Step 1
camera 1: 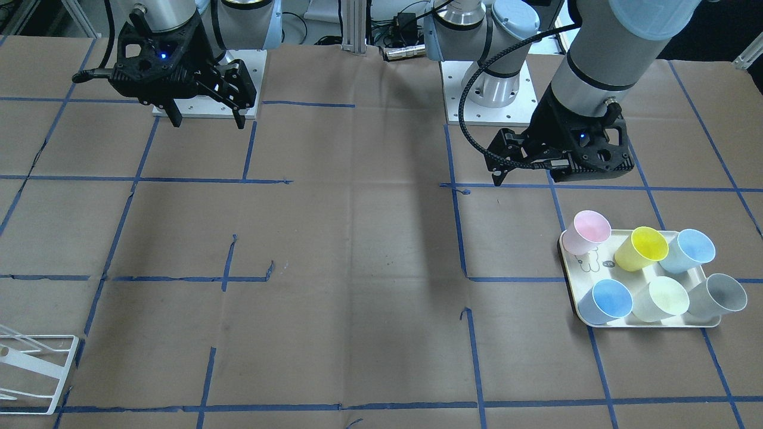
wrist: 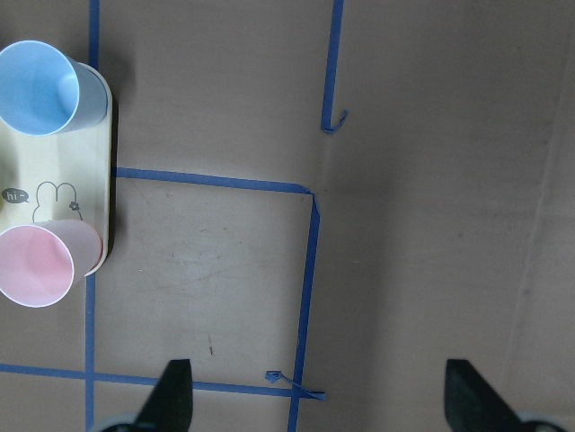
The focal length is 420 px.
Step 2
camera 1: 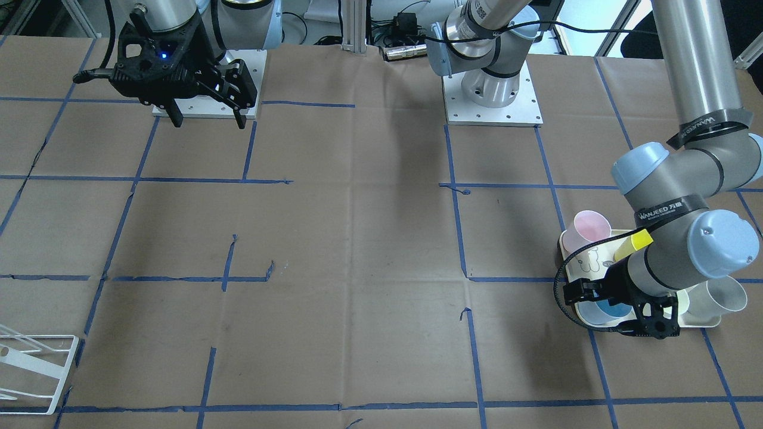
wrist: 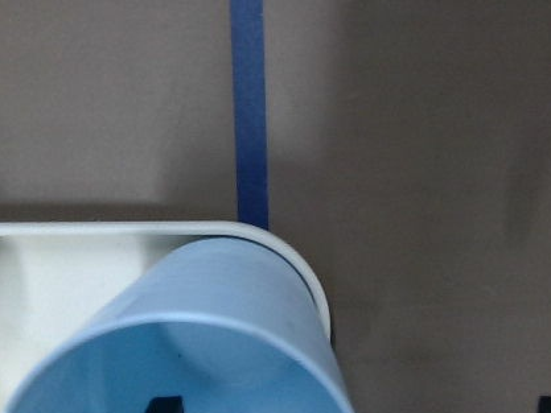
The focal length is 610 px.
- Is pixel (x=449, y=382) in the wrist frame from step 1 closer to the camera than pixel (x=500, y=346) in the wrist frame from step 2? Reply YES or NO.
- YES
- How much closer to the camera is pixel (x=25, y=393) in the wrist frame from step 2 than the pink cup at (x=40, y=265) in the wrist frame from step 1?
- 29.1 cm
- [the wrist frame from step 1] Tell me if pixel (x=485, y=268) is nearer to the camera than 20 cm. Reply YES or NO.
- NO
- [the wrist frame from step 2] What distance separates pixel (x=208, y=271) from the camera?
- 15.6 cm
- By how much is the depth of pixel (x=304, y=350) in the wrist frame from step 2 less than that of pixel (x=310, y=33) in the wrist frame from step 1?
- 29.0 cm
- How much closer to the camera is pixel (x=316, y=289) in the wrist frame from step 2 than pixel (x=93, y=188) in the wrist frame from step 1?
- 24.5 cm
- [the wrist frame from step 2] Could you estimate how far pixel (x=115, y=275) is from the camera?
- 20.5 cm
